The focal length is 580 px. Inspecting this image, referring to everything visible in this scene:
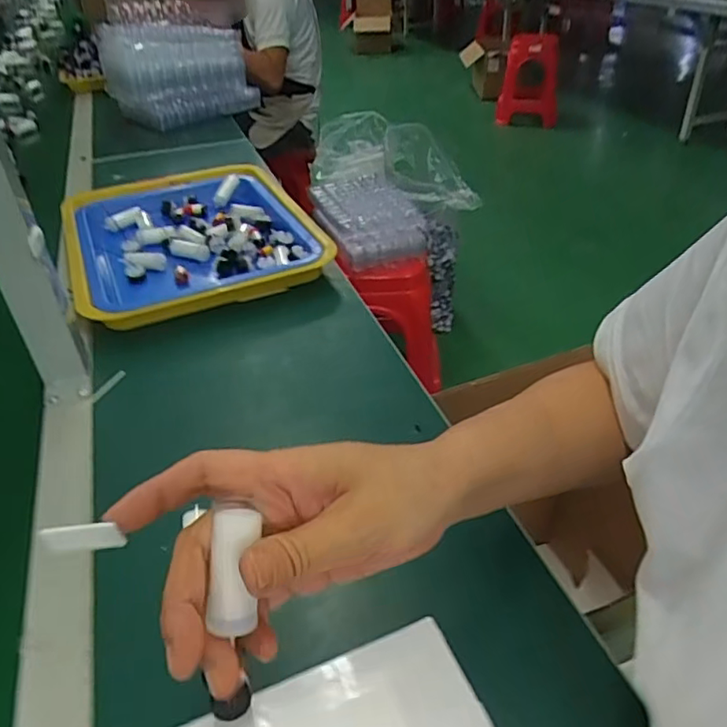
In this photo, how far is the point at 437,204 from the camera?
1.535 metres

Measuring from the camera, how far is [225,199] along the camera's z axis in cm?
86.4

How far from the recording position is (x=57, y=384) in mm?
561

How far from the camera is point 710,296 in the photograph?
0.823 feet

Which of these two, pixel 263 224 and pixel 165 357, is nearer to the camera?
pixel 165 357

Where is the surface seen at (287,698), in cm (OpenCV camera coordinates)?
(-4.4, 19.3, 33.7)

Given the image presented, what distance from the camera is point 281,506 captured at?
0.820 ft

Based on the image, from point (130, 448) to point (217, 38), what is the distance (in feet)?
3.317

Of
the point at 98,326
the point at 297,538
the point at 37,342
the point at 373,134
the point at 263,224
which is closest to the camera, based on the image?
the point at 297,538

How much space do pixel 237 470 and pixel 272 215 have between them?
23.85 inches

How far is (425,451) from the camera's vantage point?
276mm

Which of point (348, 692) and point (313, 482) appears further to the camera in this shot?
point (348, 692)

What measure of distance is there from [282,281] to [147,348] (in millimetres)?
164

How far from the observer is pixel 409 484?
0.258 metres

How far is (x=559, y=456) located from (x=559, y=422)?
21 millimetres

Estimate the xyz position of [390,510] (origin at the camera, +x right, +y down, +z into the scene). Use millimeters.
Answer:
(12, 63, 249)

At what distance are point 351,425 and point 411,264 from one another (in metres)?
0.818

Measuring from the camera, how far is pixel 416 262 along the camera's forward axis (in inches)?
50.67

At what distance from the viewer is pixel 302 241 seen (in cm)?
71.1

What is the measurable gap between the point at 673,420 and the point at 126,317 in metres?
0.518

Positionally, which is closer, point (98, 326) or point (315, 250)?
point (98, 326)

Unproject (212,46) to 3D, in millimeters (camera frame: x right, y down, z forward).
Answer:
(-309, -652, 1199)

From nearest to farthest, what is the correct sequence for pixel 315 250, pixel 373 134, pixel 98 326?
pixel 98 326, pixel 315 250, pixel 373 134
